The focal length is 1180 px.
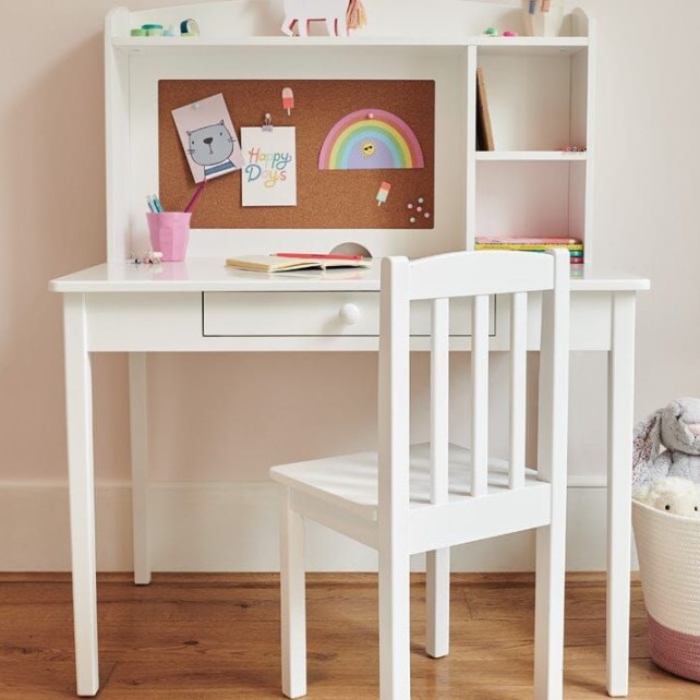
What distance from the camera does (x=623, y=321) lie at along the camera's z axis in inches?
79.9

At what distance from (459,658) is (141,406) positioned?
0.90 m

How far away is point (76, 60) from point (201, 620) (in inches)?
48.5

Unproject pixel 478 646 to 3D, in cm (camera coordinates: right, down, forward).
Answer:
(25, 57, 228)

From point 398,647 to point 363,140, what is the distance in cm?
123

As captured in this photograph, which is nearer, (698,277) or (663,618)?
(663,618)

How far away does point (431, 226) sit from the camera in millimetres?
2593

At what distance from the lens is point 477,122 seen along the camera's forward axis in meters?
2.44

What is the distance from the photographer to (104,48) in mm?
2528

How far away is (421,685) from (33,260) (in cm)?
128

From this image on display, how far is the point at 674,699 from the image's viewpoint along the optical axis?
2027 mm

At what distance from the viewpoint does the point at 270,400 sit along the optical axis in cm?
270

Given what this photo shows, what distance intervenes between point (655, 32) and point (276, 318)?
45.1 inches

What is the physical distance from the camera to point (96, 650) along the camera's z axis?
204cm

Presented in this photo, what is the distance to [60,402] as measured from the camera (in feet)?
8.85

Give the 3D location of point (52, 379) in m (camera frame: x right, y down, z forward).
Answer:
(-0.67, 0.07, 2.69)

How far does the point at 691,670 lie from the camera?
208 cm

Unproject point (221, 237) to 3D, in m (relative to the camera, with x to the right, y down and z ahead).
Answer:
(-0.28, -0.25, 2.58)

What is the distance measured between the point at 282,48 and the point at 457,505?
118 cm

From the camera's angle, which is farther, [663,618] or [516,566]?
[516,566]

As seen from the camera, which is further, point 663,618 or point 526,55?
point 526,55
